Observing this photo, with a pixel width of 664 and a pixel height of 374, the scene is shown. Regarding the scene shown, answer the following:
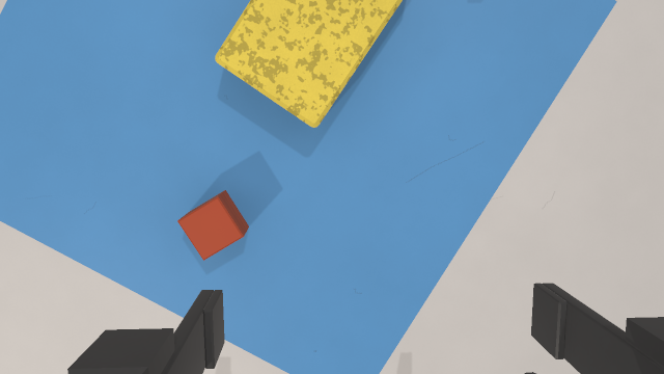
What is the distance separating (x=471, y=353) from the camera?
0.28 m

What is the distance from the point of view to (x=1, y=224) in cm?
25.2

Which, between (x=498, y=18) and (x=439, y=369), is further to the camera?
(x=439, y=369)

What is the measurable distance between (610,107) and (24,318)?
1.089 ft

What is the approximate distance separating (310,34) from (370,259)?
0.12 meters

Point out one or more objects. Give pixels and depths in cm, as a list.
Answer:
- cube [214, 224]: 23.4 cm
- sponge [303, 49]: 21.9 cm

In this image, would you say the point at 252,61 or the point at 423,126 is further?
the point at 423,126

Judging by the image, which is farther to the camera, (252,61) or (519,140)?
(519,140)

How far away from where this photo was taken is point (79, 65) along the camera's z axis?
242 millimetres

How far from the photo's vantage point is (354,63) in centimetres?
22.1

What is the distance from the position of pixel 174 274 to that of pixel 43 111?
4.16 inches

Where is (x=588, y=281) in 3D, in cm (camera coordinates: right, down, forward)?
(14.4, 5.2, 27.2)

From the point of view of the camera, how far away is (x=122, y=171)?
25.1 cm

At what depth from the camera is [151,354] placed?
8.9 cm

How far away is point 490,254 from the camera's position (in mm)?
267

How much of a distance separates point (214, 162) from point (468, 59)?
142mm

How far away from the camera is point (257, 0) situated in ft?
0.71

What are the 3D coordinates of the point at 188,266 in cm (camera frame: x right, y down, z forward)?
(-7.7, 4.2, 26.0)
